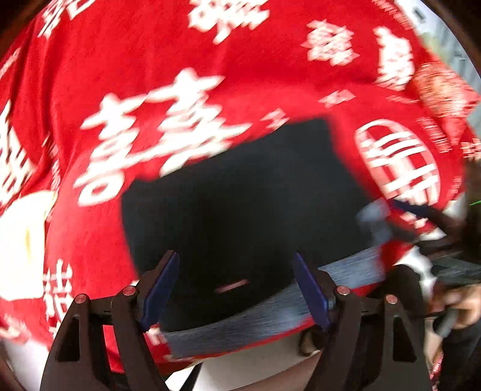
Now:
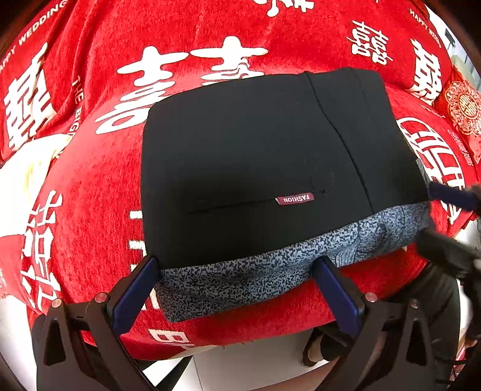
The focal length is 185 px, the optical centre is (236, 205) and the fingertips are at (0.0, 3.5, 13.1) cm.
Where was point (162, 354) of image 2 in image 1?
[175, 367]
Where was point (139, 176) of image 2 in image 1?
[129, 253]
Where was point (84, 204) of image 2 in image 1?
[92, 275]
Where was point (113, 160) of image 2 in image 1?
[103, 237]
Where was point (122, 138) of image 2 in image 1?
[104, 213]
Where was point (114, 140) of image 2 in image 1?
[98, 214]
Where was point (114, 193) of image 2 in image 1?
[114, 267]
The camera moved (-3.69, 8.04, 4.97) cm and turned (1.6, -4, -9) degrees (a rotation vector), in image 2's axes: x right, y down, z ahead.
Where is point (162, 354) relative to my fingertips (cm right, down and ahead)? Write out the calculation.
In image 1: (175, 367)
Lens distortion: too large to triangulate
Depth ≈ 17.8 cm
Right of the camera ≈ -10.1 cm
Down from the camera ≈ 20.5 cm
From the fingertips = (right, down, depth) - fingertips = (-10.1, 20.5, 17.8) - (0.0, 3.5, 13.1) = (-10.1, 17.0, 4.7) cm
Between the fingers? no
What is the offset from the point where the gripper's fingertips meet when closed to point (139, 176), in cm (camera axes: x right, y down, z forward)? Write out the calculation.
In image 1: (129, 253)
Lens distortion: too large to triangulate
Depth ≈ 17.6 cm
Right of the camera ≈ -10.4 cm
Down from the camera ≈ -3.1 cm
From the fingertips = (right, down, depth) - fingertips = (-10.4, -3.1, 17.6) - (0.0, 3.5, 13.1) = (-10.4, -6.6, 4.5) cm
Between the fingers? no
